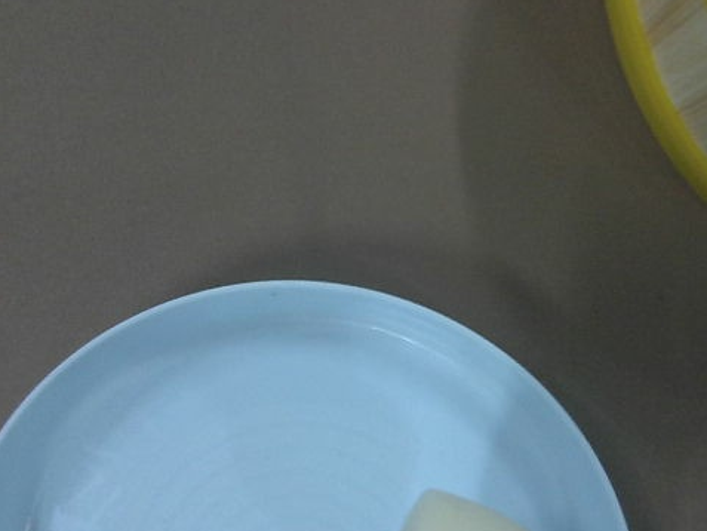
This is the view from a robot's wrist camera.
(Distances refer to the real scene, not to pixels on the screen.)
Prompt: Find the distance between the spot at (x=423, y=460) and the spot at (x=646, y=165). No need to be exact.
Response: 106 millimetres

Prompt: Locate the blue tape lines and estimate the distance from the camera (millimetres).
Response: not in frame

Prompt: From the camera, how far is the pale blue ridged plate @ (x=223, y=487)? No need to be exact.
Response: 200 millimetres

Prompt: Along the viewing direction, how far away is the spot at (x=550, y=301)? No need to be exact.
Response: 195 millimetres

